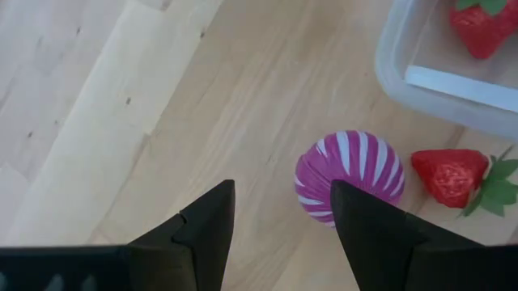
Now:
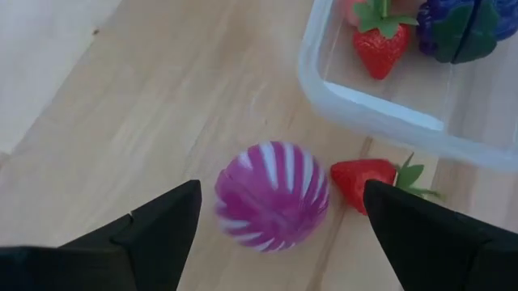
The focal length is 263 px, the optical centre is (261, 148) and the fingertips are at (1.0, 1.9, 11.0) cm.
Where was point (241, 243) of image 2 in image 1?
[315, 218]
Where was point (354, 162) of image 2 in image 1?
[437, 152]
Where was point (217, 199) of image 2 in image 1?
[296, 180]
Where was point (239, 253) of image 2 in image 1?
[314, 226]
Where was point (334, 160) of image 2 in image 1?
[417, 148]
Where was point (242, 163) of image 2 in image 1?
[319, 150]
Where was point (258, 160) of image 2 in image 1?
[333, 148]
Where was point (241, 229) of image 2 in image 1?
[315, 207]
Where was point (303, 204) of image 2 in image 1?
[374, 190]
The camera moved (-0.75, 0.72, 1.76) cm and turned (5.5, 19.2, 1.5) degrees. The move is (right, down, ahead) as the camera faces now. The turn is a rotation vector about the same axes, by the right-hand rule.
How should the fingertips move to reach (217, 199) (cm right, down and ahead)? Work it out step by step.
Match in image 1: (296, 180)
Lens distortion: small
Without the rotation = (296, 180) rotated by (-5.5, -19.2, -1.5) degrees = (208, 207)
Disparity in x = 208 - 217 = -9 px, too small to triangulate
Depth by eye ~ 11.9 cm
Right of the camera = (x - centre x) * depth / focal length = (217 - 261) * 11.9 / 263 = -2.0 cm
Down from the camera = (y - centre y) * depth / focal length = (199 - 148) * 11.9 / 263 = 2.3 cm
From the fingertips = (right, down, depth) - fingertips = (-2.0, 2.3, 11.9) - (1.0, 1.9, 11.0) = (-3.0, 0.4, 0.9) cm
Between the fingers? maybe
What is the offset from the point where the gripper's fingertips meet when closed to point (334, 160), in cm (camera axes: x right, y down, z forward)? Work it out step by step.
Match in image 1: (417, 148)
Lens distortion: small
Without the rotation = (417, 148) rotated by (-5.5, -19.2, -1.5) degrees = (315, 169)
Disparity in x = 315 - 334 = -19 px
Pixels from centre = 315 - 261 = 54 px
Depth = (focal length * move right - pixels from centre * move ahead) / disparity = (263 * (-0.75) - 54 * 1.76) / (-19) = (-197.25 - 95.04) / (-19) = -292.29 / (-19) = 15.4 cm
Right of the camera = (x - centre x) * depth / focal length = (334 - 261) * 15.4 / 263 = 4.3 cm
Down from the camera = (y - centre y) * depth / focal length = (160 - 148) * 15.4 / 263 = 0.7 cm
From the fingertips = (right, down, depth) - fingertips = (4.3, 0.7, 15.4) - (1.0, 1.9, 11.0) = (3.3, -1.2, 4.4) cm
Between the fingers? no
